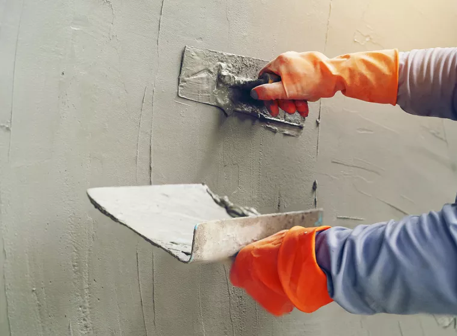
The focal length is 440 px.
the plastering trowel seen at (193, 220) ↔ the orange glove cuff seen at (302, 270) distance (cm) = 20
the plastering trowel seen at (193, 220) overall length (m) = 0.34
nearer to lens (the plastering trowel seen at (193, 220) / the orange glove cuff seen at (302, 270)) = orange glove cuff
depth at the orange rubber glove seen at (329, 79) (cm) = 78
